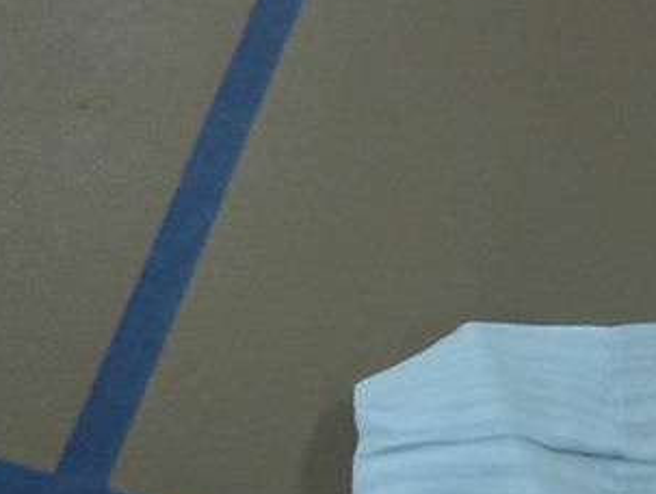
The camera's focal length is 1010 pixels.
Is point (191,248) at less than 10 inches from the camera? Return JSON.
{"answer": true}

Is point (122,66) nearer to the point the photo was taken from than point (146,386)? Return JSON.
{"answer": false}

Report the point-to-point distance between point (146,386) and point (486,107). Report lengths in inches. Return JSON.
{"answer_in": 3.5}

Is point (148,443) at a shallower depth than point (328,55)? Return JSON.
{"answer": true}

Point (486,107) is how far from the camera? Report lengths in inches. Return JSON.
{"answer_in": 8.4}

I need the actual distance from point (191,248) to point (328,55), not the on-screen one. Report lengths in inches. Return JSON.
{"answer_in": 2.1}

